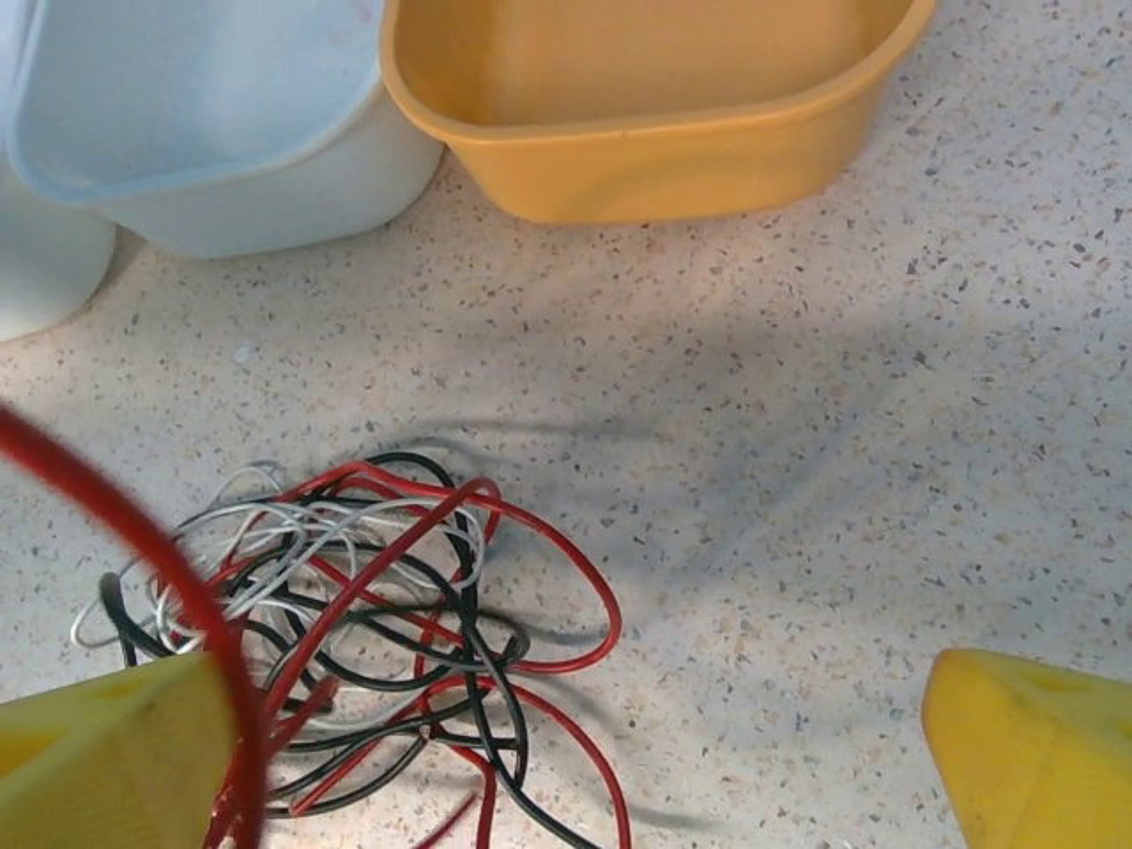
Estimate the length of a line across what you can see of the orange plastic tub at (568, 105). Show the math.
Real size: about 13.8 cm
Edges: (404, 111), (876, 111)
Apparent size = 876 - 404 = 472 px
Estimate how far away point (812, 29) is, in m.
0.25
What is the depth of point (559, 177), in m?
0.21
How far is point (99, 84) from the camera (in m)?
0.29
